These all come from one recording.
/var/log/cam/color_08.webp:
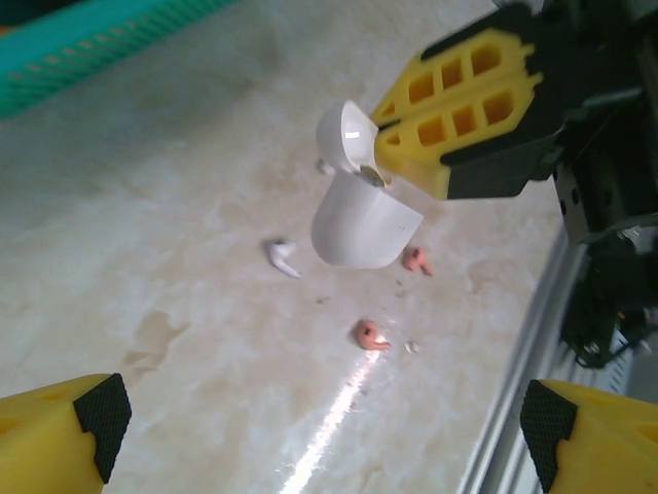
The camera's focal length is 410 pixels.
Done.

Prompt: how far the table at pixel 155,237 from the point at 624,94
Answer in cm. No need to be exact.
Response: 27

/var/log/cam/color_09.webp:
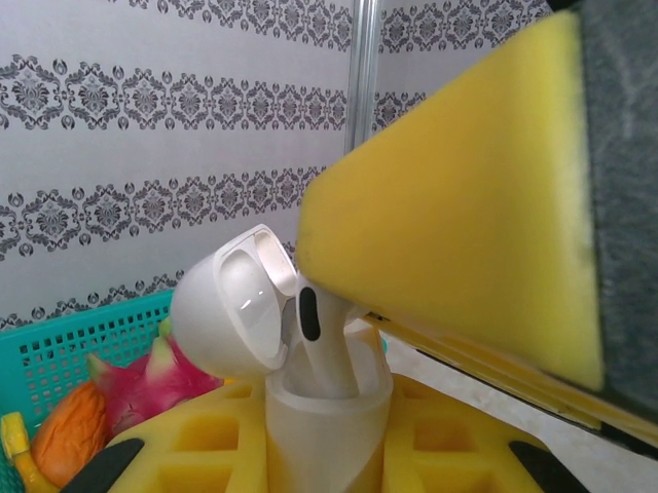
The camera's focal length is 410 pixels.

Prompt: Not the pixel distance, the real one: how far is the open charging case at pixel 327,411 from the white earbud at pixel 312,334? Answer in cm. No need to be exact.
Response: 1

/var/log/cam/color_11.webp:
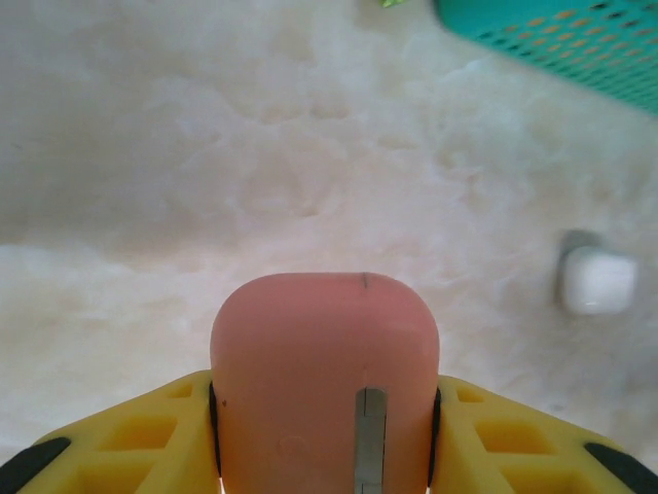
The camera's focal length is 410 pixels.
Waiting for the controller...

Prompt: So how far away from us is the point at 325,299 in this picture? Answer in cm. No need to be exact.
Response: 7

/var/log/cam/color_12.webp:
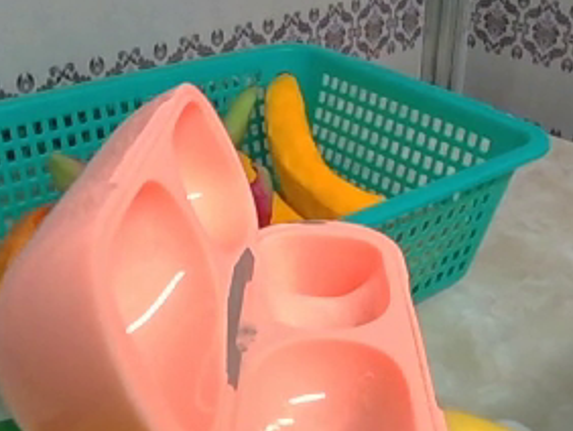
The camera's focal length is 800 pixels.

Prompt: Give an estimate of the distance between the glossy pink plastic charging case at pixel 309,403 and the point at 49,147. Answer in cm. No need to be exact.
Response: 49

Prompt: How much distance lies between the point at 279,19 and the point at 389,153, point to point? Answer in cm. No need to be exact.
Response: 22

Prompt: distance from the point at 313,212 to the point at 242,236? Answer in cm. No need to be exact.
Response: 41

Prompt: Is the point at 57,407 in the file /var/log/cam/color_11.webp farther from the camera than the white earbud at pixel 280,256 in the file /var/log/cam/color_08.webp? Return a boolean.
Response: false

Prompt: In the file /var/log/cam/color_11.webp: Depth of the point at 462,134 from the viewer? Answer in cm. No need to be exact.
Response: 22

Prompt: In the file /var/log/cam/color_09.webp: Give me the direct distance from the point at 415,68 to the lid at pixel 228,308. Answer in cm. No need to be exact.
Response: 72

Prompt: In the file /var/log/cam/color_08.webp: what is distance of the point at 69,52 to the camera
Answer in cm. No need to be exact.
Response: 23

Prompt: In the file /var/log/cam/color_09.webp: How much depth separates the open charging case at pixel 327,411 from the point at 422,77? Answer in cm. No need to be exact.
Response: 62

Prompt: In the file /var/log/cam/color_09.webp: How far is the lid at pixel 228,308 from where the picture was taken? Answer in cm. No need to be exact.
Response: 6

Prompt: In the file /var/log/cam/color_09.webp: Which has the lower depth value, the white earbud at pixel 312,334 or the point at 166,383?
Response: white earbud at pixel 312,334

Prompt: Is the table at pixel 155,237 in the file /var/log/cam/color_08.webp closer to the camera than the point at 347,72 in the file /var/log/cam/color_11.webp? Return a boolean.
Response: false

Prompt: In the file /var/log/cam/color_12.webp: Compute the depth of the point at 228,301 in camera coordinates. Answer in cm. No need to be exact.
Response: 8

